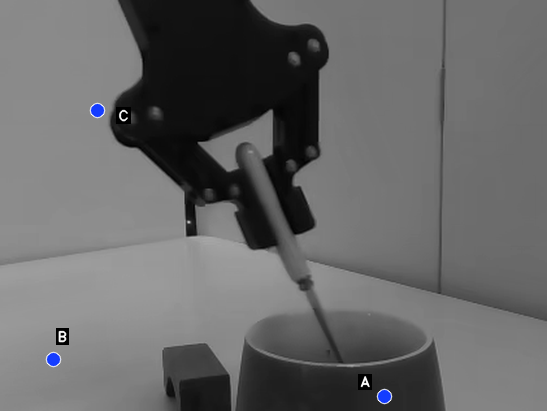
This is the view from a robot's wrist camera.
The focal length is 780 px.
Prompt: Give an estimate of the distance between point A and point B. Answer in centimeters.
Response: roughly 33.7 centimeters

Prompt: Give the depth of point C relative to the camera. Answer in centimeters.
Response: roughly 92.2 centimeters

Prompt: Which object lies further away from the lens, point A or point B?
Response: point B

